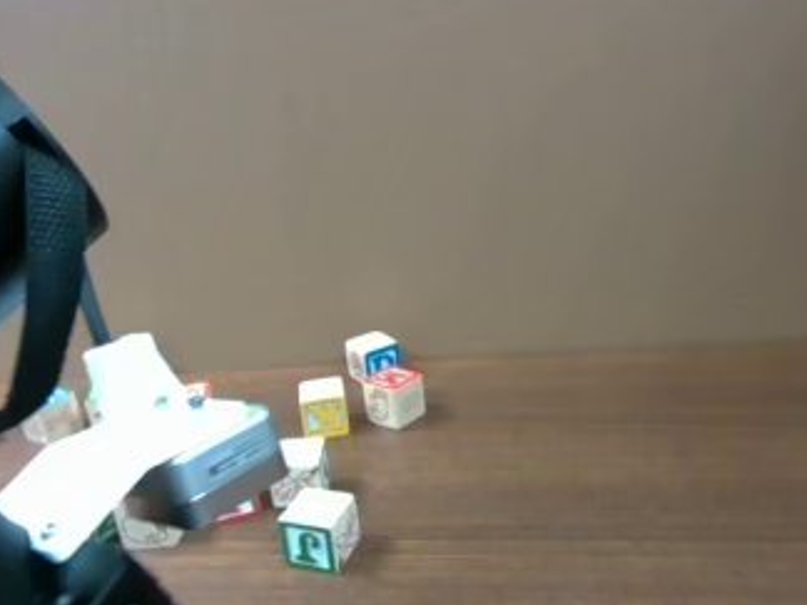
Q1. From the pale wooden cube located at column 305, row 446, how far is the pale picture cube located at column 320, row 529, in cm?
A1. 7.8cm

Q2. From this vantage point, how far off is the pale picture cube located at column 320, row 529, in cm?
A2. 39.9cm

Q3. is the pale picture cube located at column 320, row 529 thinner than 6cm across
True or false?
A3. True

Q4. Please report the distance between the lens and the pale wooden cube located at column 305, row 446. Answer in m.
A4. 0.466m

